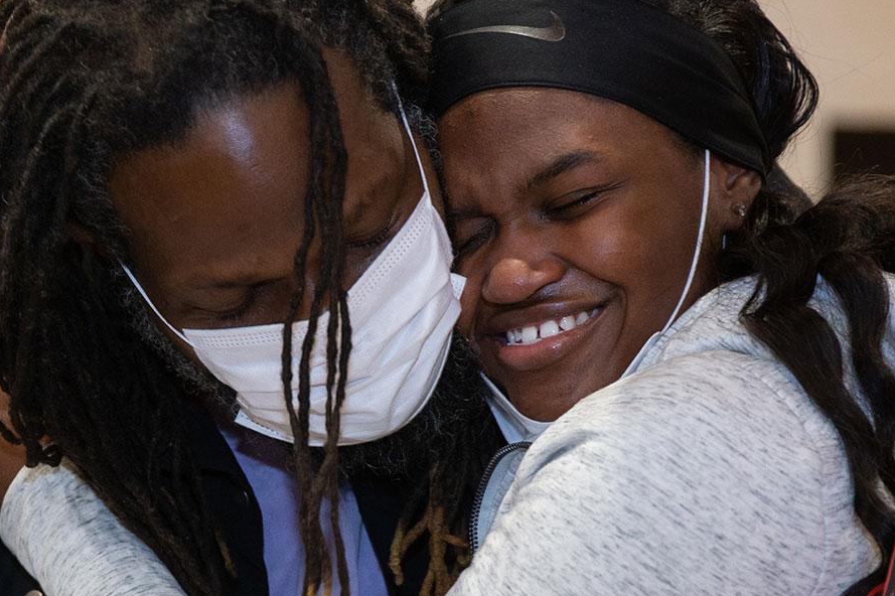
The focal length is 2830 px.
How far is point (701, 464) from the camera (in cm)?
114.2
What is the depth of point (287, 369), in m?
1.299
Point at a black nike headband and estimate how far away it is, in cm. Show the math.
Location: (597, 58)
Endpoints: (437, 18), (756, 116)
Span in pixels = √((756 - 437)² + (116 - 18)²) = 334 px
Physical span ≈ 15.7 cm
Depth = focal length · physical span / span in pixels = 2830 · 15.7 / 334 = 133.0 cm
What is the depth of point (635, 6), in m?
1.333
